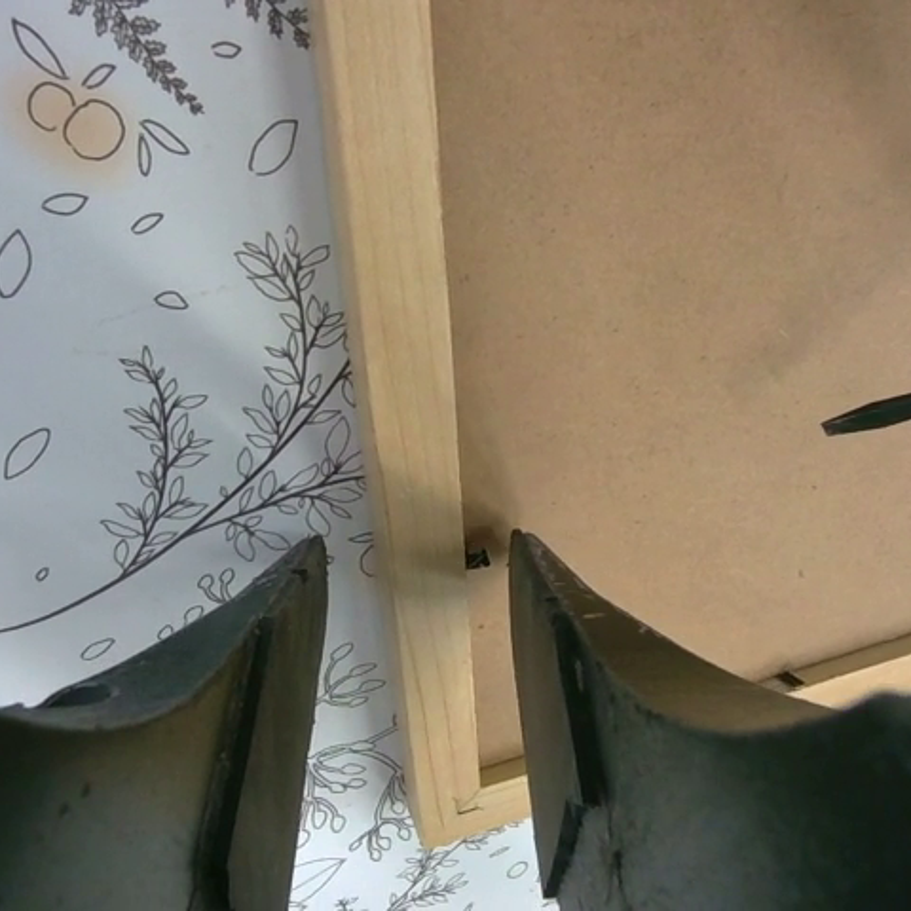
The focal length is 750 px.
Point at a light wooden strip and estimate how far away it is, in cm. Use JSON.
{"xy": [372, 42], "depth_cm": 10.6}
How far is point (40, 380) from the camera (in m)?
0.124
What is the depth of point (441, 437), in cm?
13.4
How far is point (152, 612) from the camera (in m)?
0.147
